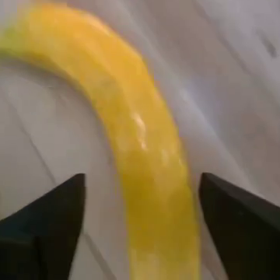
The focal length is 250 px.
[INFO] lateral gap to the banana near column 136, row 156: 0.2 cm left.
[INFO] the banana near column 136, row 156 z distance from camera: 11.3 cm.
